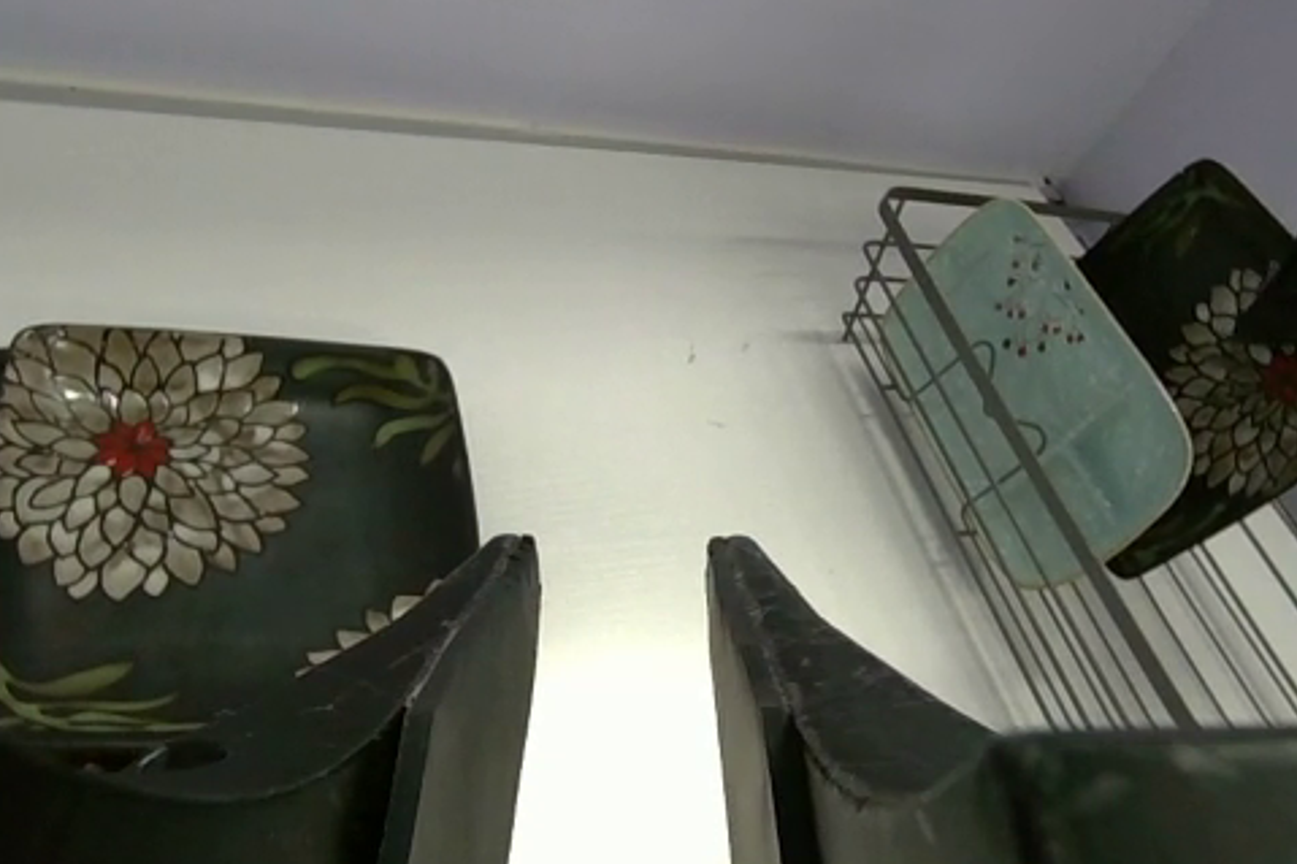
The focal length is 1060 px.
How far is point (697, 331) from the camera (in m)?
0.656
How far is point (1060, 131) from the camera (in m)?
0.954
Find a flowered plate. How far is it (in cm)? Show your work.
Location: (1268, 410)
Edges: (1085, 253), (1275, 497)
Size in the image = sqrt((1275 - 1085)^2 + (497 - 253)^2) = 309 px
Physical size: about 17.7 cm
Depth = focal length * physical size / size in the image = 1060 * 17.7 / 309 = 60.7 cm
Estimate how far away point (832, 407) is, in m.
0.662
